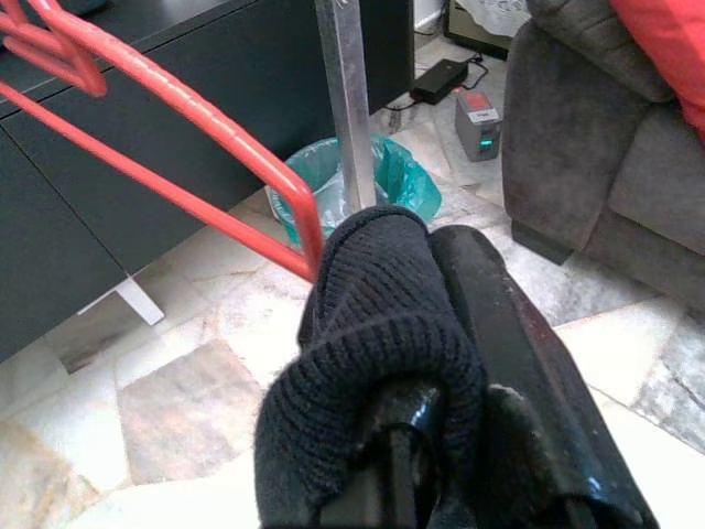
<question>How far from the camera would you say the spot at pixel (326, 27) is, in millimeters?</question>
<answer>303 millimeters</answer>
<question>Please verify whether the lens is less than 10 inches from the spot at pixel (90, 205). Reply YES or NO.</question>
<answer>NO</answer>
